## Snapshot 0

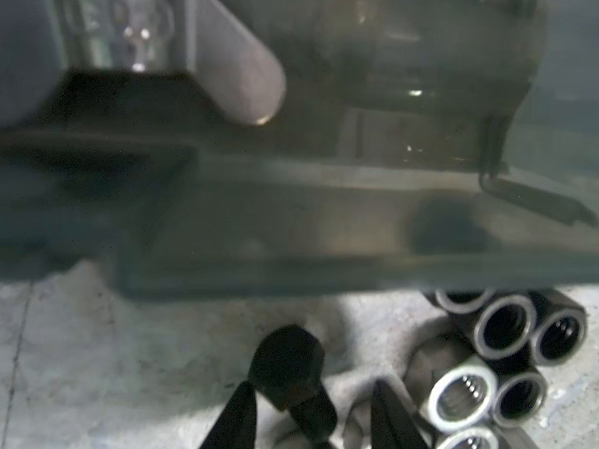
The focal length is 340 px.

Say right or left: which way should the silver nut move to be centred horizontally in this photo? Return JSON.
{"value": "left"}
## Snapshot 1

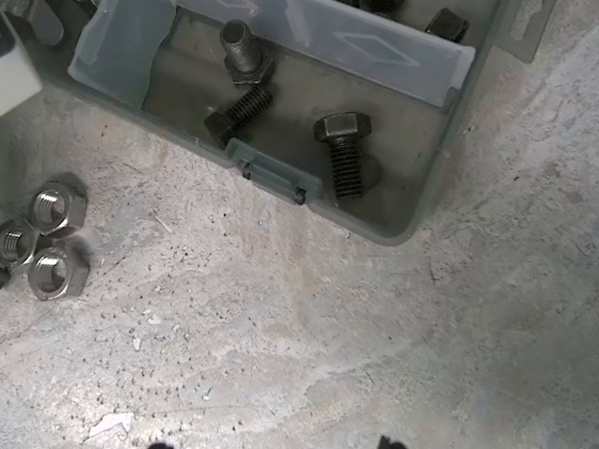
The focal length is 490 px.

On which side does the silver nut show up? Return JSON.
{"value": "left"}
